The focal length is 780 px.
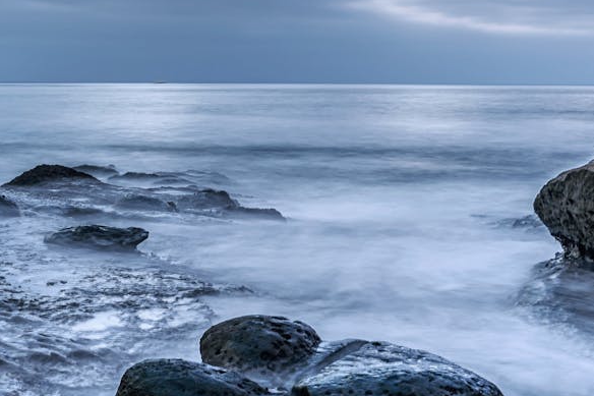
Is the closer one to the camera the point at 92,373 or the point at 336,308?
the point at 92,373

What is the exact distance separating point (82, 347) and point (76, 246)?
3.43m

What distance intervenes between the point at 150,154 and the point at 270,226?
1462 cm

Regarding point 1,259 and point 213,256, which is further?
point 213,256

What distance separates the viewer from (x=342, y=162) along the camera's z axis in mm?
23227

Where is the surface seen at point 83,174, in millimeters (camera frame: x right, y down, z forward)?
(-4095, -449, 14639)

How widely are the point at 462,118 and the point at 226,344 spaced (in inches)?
1676

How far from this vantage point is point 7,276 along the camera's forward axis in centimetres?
736

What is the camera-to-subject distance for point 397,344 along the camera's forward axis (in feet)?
20.2

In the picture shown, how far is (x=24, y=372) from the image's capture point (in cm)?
498

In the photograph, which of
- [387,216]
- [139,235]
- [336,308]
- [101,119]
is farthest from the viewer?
[101,119]

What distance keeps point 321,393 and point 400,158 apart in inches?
783

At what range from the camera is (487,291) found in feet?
28.2

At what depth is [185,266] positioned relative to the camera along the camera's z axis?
8914mm

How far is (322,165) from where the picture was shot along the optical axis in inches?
876

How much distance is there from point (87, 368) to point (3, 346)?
64 cm

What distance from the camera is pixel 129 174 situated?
54.8 ft

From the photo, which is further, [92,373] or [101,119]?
[101,119]

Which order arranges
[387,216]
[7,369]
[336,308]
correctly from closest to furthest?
[7,369], [336,308], [387,216]

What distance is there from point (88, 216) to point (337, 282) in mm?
4391

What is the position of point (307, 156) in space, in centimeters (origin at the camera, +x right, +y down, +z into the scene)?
(30, -131, 2481)

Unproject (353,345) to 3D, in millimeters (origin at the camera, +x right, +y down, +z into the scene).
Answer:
(392, 1052, 5668)

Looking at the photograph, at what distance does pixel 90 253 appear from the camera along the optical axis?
8.72 m
